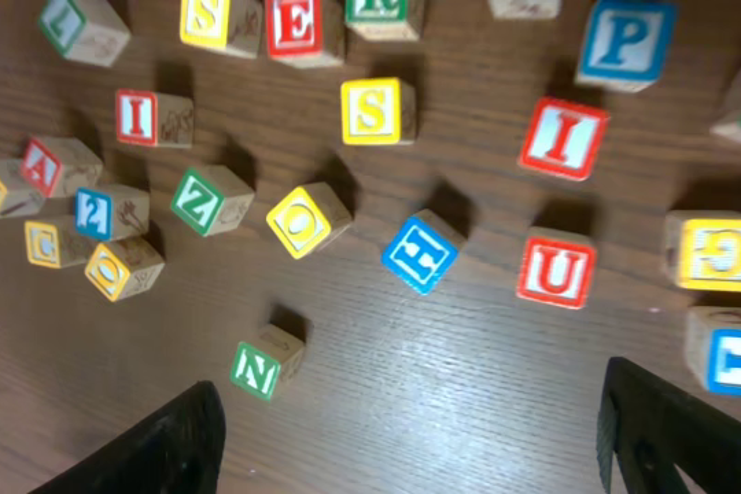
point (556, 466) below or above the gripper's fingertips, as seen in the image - below
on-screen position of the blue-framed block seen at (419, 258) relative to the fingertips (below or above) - above
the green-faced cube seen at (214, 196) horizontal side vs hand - left
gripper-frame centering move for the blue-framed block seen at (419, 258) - right 1.0 cm, down 2.7 cm
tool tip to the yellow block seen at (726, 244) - 16.5 cm
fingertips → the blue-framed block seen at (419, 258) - 13.1 cm
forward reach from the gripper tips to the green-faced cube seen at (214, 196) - 16.7 cm
